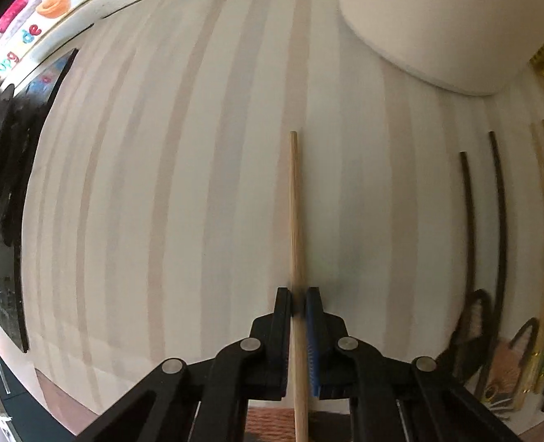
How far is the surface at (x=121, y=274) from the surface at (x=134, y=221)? 39 mm
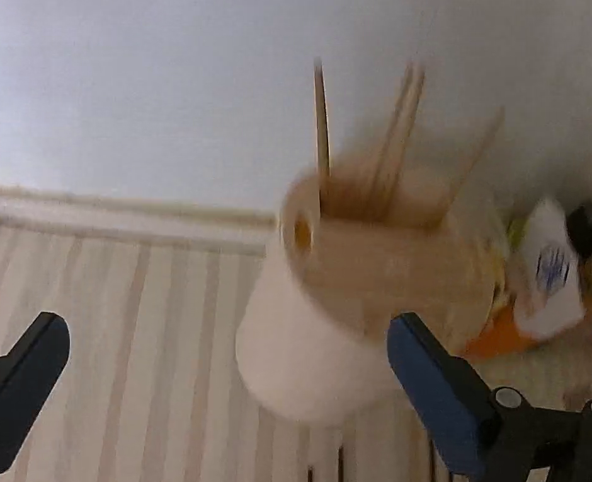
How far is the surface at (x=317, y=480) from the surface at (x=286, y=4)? 382 mm
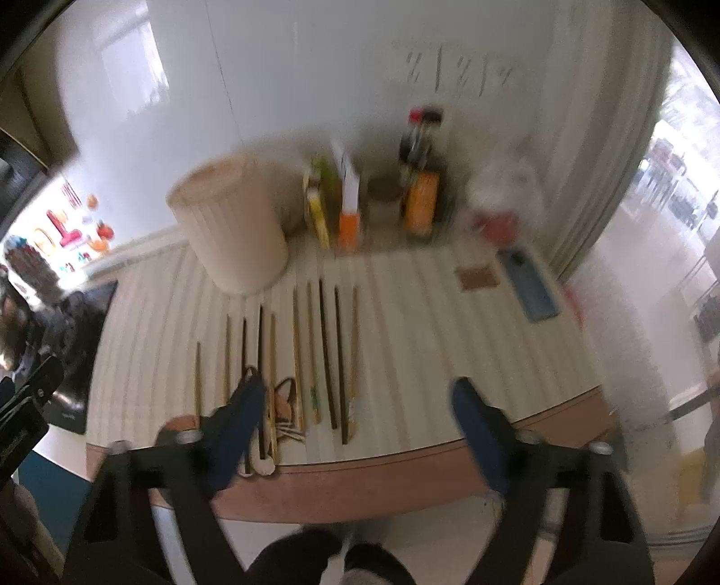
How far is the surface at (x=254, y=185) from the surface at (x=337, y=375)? 282 mm
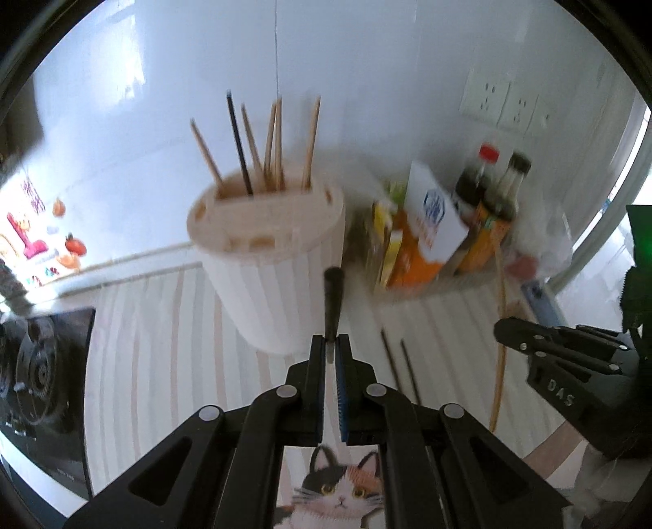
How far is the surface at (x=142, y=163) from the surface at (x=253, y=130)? 166 mm
